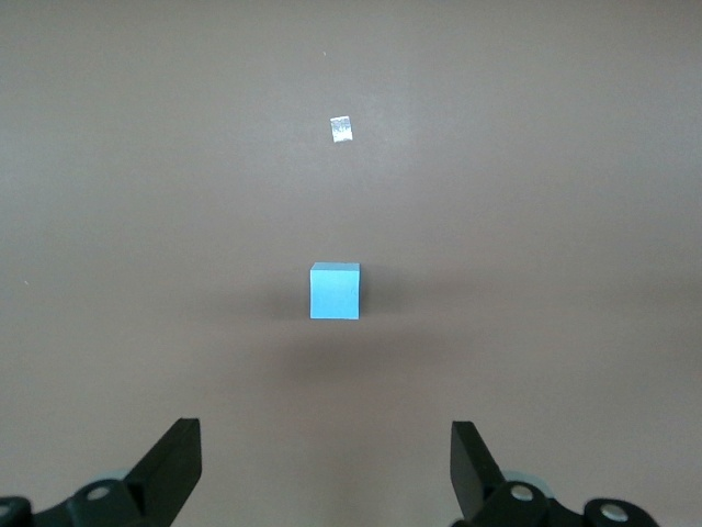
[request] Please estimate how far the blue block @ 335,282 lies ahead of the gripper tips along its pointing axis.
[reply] ~35.6 centimetres
